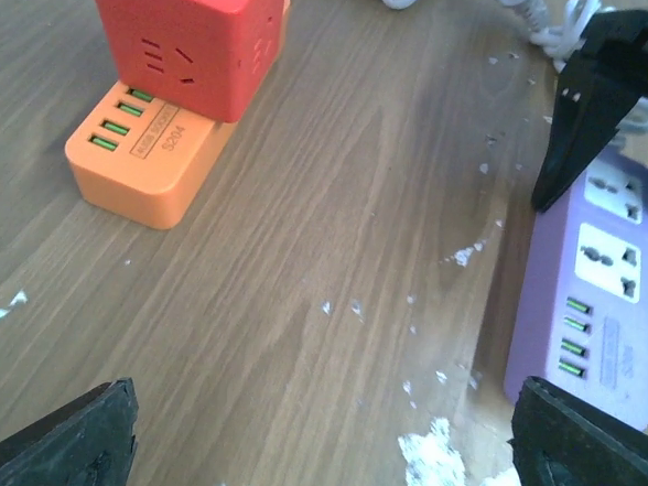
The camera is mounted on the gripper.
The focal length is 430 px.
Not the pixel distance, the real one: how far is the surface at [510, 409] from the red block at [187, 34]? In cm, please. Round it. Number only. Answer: 21
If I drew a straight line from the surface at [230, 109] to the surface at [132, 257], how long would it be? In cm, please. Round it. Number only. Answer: 8
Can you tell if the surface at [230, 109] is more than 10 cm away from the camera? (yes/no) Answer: Yes
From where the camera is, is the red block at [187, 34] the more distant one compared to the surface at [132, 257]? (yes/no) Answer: No
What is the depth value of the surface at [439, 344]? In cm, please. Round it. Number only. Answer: 21
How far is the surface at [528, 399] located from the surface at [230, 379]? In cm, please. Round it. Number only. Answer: 13
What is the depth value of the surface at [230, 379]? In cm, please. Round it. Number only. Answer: 18
